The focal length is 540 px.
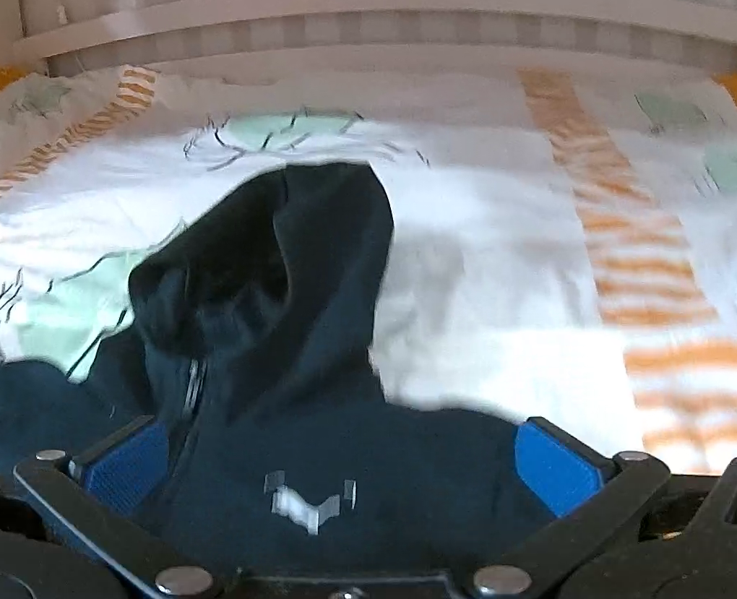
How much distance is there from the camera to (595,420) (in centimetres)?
27.5

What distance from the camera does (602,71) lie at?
91.5 cm

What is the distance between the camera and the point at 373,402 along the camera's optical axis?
0.28m

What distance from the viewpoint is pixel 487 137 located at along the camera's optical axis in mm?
674

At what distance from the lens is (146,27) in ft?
3.37

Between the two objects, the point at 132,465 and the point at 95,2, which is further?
the point at 95,2

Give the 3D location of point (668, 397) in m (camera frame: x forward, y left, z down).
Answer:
(0.277, -0.177, 0.058)

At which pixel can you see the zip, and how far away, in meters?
(194, 389), 0.300 meters

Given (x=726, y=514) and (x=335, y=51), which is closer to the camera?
(x=726, y=514)

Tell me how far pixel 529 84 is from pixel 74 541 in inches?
37.63

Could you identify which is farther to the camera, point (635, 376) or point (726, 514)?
point (635, 376)

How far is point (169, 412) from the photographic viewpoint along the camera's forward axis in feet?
0.96

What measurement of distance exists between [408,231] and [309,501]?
0.30 meters

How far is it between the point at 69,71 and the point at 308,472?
4.255 feet

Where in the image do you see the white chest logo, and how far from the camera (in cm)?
(294, 503), 23.5 cm

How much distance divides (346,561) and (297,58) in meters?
1.03

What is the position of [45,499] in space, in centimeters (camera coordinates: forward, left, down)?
(6.8, 4.9, 3.1)

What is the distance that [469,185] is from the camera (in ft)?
1.70

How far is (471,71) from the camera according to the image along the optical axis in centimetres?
92.5
